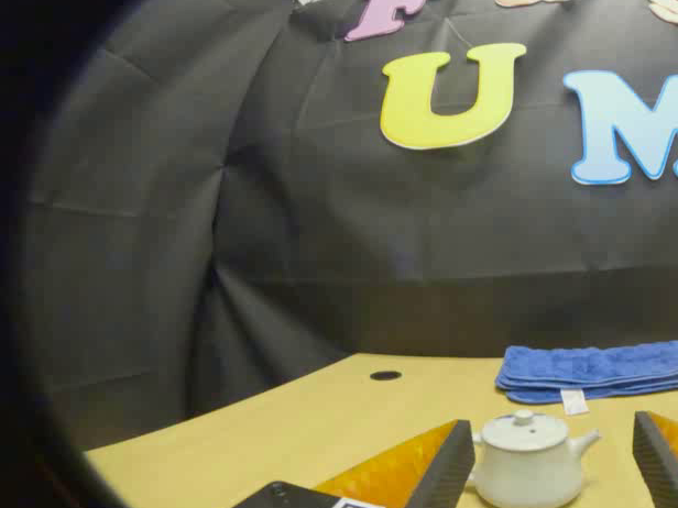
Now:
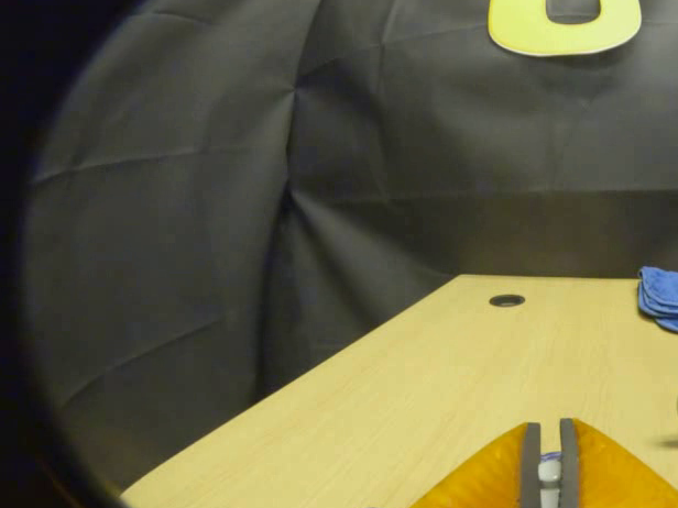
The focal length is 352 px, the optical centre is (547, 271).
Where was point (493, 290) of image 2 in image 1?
[377, 367]
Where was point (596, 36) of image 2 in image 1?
[468, 127]
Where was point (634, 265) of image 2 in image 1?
[505, 345]
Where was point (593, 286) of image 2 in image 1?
[465, 364]
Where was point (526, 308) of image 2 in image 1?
[399, 381]
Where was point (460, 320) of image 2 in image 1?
[342, 388]
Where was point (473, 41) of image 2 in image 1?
[369, 131]
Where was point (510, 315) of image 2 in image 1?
[384, 386]
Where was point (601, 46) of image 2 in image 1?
[472, 137]
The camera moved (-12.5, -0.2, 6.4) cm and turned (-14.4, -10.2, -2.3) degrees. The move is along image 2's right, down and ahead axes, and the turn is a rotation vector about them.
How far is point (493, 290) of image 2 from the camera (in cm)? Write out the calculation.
In image 1: (377, 367)
Lens distortion: too large to triangulate
Estimated depth: about 64.5 cm
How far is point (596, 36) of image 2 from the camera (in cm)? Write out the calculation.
In image 1: (468, 127)
Lens distortion: too large to triangulate
Estimated depth: about 53.2 cm
